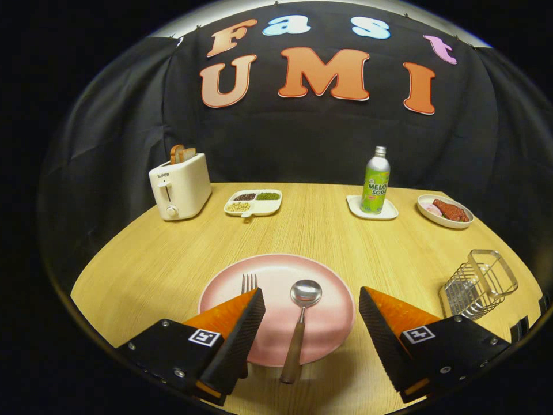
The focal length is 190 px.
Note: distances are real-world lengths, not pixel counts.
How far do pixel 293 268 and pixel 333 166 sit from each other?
0.58 meters

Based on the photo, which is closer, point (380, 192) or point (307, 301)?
point (307, 301)

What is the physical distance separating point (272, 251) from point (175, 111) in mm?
996

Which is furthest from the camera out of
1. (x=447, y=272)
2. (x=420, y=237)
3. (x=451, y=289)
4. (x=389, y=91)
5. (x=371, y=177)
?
(x=389, y=91)

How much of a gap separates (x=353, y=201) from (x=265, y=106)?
57.3 cm

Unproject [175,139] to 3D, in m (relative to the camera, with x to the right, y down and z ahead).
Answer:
(-0.570, -0.425, 0.868)

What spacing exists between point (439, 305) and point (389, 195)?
490mm

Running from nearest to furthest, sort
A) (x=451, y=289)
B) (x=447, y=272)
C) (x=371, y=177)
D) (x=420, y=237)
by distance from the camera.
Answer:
(x=451, y=289)
(x=447, y=272)
(x=420, y=237)
(x=371, y=177)

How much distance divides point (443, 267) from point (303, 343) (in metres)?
0.30

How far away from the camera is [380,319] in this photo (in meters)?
0.08

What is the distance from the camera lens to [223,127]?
2.575ft

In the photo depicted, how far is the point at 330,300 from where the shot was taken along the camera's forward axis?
0.733 ft

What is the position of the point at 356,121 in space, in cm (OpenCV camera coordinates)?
(30.1, -40.2, 63.0)

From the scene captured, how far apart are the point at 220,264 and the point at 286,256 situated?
0.408 feet

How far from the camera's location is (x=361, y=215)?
1.455 feet

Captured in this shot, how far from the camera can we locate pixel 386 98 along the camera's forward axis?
1.779ft

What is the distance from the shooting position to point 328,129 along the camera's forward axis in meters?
0.68

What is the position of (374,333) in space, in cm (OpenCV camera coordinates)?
(5.8, 9.4, 8.3)

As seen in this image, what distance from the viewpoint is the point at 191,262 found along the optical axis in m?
0.33

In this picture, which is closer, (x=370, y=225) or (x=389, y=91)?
(x=370, y=225)

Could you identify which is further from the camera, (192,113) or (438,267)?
(192,113)

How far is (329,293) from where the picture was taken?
0.768 ft

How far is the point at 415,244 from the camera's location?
31.5cm
